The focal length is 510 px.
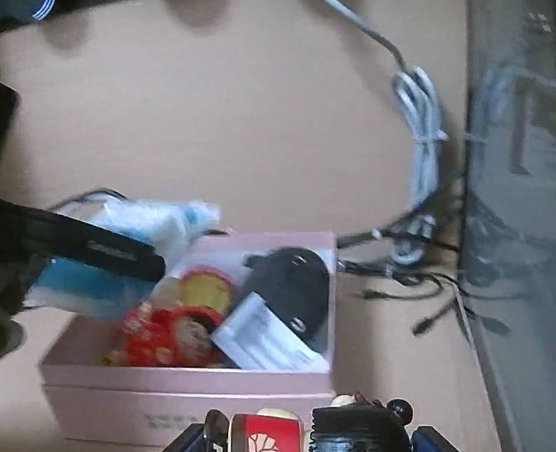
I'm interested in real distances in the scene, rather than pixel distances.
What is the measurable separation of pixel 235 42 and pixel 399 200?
0.710ft

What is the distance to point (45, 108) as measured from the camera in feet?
1.691

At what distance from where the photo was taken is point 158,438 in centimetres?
31.2

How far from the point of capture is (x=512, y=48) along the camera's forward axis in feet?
0.914

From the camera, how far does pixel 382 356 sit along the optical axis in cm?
38.2

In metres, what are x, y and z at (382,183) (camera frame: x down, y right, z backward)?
(-0.042, 0.099, -0.483)

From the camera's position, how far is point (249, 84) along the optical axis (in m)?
0.472

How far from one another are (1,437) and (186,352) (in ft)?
0.543

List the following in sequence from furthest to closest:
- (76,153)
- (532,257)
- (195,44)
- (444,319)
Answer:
1. (76,153)
2. (195,44)
3. (444,319)
4. (532,257)

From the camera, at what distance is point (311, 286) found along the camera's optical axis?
1.139 feet

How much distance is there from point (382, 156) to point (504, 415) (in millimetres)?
275

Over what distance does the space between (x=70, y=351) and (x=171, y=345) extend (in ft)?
0.240

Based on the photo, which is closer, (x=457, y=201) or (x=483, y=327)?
(x=483, y=327)

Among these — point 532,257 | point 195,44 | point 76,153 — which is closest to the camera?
point 532,257

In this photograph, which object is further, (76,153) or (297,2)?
(76,153)

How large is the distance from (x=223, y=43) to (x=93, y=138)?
172 mm

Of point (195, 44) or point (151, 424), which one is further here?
point (195, 44)

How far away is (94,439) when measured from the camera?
32.3 centimetres

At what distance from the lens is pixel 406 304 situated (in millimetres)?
444

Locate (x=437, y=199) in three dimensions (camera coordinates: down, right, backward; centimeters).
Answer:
(-2.7, 14.4, -45.2)

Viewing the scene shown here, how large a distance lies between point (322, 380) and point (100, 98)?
14.93 inches

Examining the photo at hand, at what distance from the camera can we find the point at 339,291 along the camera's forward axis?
18.78 inches

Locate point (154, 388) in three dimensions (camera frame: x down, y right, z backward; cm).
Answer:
(9.6, -7.6, -29.3)
